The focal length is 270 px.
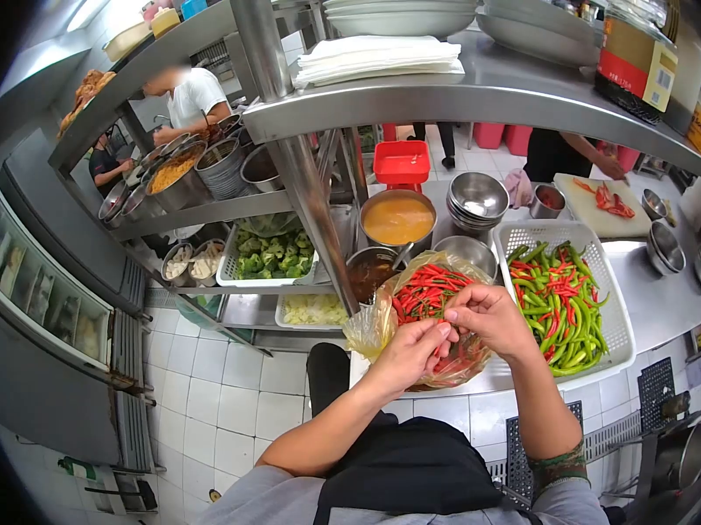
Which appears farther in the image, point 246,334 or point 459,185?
point 246,334

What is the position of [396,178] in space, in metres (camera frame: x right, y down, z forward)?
(0.118, -0.223, 0.683)

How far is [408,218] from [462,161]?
1.804m

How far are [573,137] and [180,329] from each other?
2.448m

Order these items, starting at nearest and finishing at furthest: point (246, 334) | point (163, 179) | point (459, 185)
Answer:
point (163, 179), point (459, 185), point (246, 334)

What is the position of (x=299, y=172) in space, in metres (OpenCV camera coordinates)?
(-0.055, -0.095, 0.272)

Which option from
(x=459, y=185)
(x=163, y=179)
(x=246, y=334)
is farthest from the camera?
(x=246, y=334)

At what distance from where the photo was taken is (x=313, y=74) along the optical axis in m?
0.179

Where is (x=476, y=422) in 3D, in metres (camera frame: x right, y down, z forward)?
(0.632, 0.830, 1.098)

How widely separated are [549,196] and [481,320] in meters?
0.680

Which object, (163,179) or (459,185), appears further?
(459,185)

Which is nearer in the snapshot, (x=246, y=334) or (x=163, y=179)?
(x=163, y=179)

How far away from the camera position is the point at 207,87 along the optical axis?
806 mm

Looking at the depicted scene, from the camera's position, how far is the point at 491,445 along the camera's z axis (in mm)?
1046

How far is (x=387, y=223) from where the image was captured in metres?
0.695

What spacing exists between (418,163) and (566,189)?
23.00 inches

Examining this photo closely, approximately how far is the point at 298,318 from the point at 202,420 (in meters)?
1.151

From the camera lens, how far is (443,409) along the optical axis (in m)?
1.146

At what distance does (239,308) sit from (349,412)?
0.901 metres

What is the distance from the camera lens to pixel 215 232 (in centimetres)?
91.7

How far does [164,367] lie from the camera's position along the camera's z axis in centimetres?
148.8

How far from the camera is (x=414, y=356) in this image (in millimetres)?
297

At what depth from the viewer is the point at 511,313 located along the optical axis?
0.276 metres
